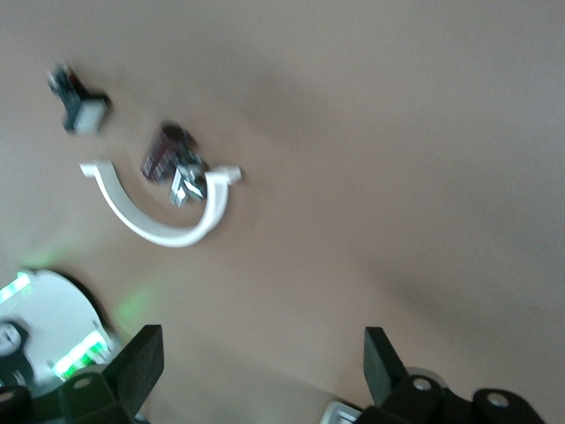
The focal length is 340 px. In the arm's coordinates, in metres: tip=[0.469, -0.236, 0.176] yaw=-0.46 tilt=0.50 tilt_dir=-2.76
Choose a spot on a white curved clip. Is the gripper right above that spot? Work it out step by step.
White curved clip: pixel (168, 236)
Spot straight below the gripper: (340, 199)
Gap right in the image: about -0.198 m
Gap up in the image: about -0.066 m
Image right, in the arm's axes = (cos(yaw), sin(yaw)) = (cos(-0.46), sin(-0.46)) = (0.896, -0.444)
Image up, in the arm's axes = (-sin(yaw), cos(yaw)) = (0.444, 0.896)
Move = gap right * image right + gap up * image up = -0.198 * (0.896, -0.444) + (-0.066) * (0.444, 0.896) = (-0.207, 0.029) m
New position = tip + move = (0.469, -0.236) + (-0.207, 0.029) = (0.262, -0.207) m
Length of the move = sqrt((-0.207)^2 + 0.029^2) = 0.209 m
Lined up (within 0.02 m)? 0.209 >= 0.02, so no
